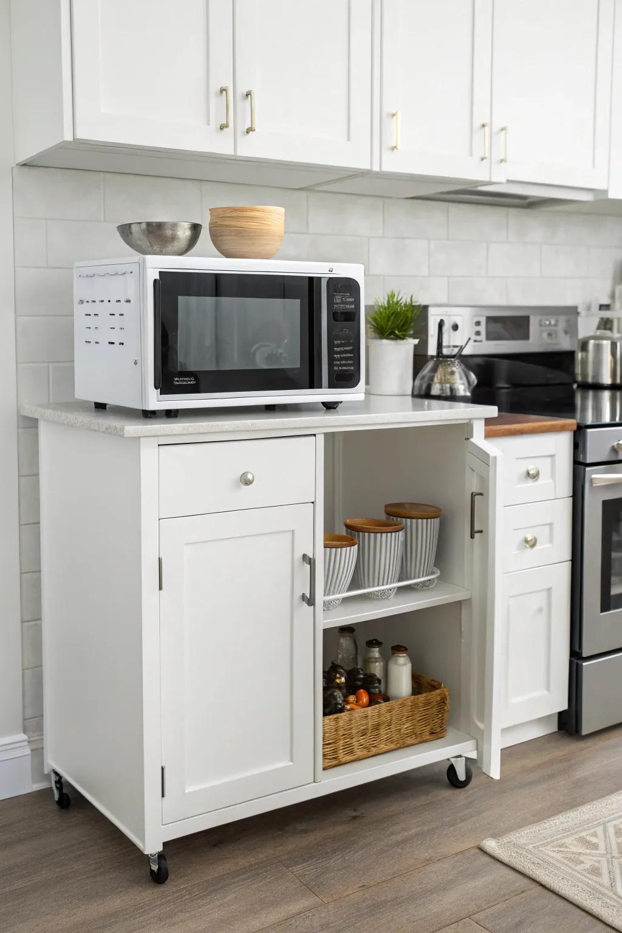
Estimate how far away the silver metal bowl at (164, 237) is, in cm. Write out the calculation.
Opposite edges: (117, 232), (201, 232)
Actual size ≈ 17.8 cm
Apparent size = 201 - 117 = 84 px
Focal length ≈ 960 px
Depth = focal length · actual size / apparent size = 960 · 17.8 / 84 = 203.4 cm
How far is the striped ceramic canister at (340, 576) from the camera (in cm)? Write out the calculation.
Opposite edges: (333, 533), (332, 610)
Actual size ≈ 17.4 cm
Apparent size = √((333 - 332)² + (610 - 533)²) = 77 px
Depth = focal length · actual size / apparent size = 960 · 17.4 / 77 = 216.9 cm
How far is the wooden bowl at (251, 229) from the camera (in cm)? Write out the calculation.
Opposite edges: (209, 231), (284, 231)
Actual size ≈ 16.3 cm
Apparent size = 284 - 209 = 75 px
Depth = focal length · actual size / apparent size = 960 · 16.3 / 75 = 208.6 cm
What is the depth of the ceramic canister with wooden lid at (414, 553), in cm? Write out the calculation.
Opposite edges: (414, 502), (414, 588)
Actual size ≈ 21.0 cm
Apparent size = 588 - 502 = 86 px
Depth = focal length · actual size / apparent size = 960 · 21.0 / 86 = 234.4 cm
